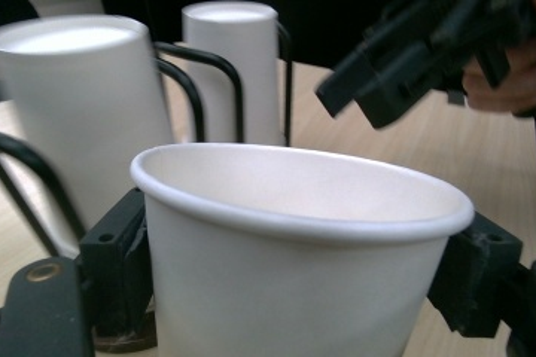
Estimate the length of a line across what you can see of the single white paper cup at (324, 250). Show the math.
Real span: about 5.8 cm
Edges: (151, 250), (442, 250)
Span in the image = 442 - 151 = 291 px
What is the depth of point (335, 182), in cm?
10.3
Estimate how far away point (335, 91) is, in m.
0.21
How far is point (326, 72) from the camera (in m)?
0.52
